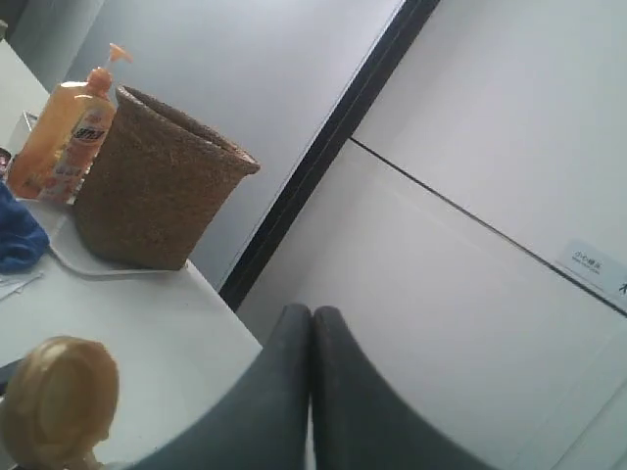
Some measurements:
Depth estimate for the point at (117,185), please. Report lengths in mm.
About 746 millimetres.

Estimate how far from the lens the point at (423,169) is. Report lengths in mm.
About 1215 millimetres.

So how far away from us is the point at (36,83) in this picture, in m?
About 1.479 metres.

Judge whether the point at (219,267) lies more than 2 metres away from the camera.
No.

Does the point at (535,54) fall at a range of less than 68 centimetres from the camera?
No.

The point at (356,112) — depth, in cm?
About 132.9 centimetres.

